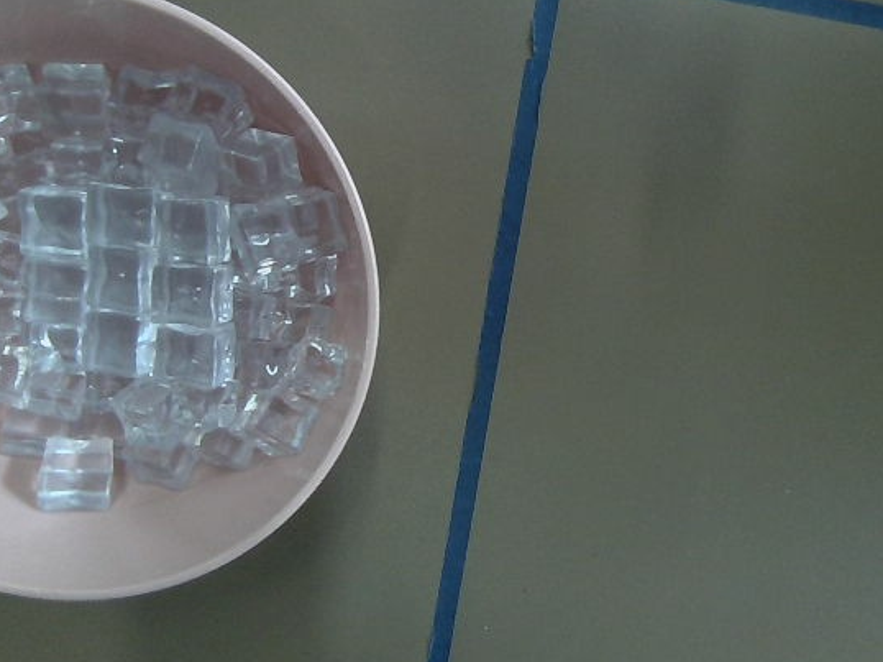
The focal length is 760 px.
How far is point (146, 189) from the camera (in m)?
0.280
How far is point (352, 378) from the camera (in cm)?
26.6
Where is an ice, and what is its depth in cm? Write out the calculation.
Pixel: (76, 473)
Edge pixels: (74, 439), (74, 508)
Apparent size = 508 - 439 = 69 px
True size ≈ 2.6 cm
Distance from the camera = focal length * true size / apparent size = 760 * 2.6 / 69 = 28.6 cm
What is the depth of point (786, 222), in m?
0.348
